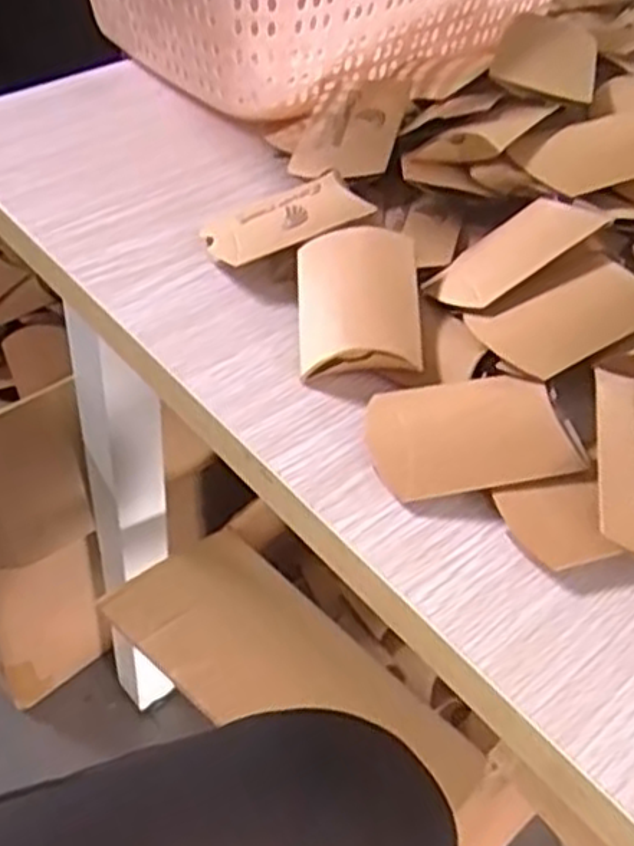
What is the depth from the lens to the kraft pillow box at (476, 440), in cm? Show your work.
Edge pixels: (368, 453), (562, 422)
Physical size parallel to the image plane ~ 8.4 cm
Size in the image = sqrt((562 - 368)**2 + (453 - 422)**2) = 196 px
Focal length ~ 890 px
Depth = focal length * physical size / size in the image = 890 * 8.4 / 196 = 38.1 cm
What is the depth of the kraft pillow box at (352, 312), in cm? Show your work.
Edge pixels: (359, 226), (359, 371)
Physical size parallel to the image plane ~ 7.0 cm
Size in the image = 371 - 226 = 145 px
Depth = focal length * physical size / size in the image = 890 * 7.0 / 145 = 43.0 cm
